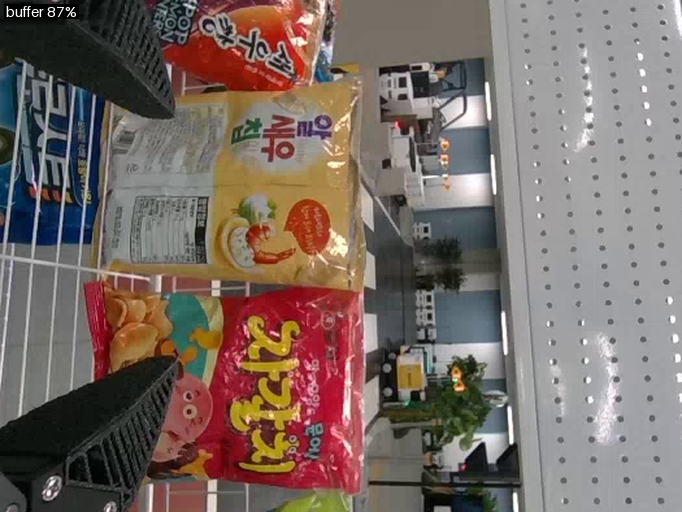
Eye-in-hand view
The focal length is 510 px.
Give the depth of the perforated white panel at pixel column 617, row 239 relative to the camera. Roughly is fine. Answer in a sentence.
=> Measured from the camera, the perforated white panel at pixel column 617, row 239 is 17 in away.
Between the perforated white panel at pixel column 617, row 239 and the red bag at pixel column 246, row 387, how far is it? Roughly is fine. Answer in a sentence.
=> Taking depth into account, the red bag at pixel column 246, row 387 and the perforated white panel at pixel column 617, row 239 are 13 in apart.
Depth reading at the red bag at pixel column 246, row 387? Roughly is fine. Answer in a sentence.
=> Measured from the camera, the red bag at pixel column 246, row 387 is 16 in away.
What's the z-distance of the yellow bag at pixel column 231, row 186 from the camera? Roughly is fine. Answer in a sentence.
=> The distance from the camera to the yellow bag at pixel column 231, row 186 comes out to 17 in.
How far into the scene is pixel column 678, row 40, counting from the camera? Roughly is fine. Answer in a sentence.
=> From where the picture was taken, pixel column 678, row 40 is about 17 in away.
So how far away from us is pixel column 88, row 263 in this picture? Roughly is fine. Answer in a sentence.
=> The distance from the camera to pixel column 88, row 263 is 19 in.
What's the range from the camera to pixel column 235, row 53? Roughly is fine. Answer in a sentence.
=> Pixel column 235, row 53 sits 17 in from the camera.
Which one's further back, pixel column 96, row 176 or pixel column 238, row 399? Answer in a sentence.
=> Of pixel column 96, row 176 and pixel column 238, row 399, the one farther from the camera is pixel column 96, row 176.
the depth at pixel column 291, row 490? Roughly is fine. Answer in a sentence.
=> Pixel column 291, row 490 lies at roughly 17 in from the camera.
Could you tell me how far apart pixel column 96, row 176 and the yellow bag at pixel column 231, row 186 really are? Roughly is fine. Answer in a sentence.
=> In the real scene, pixel column 96, row 176 and the yellow bag at pixel column 231, row 186 are separated by 6 in, point to point.
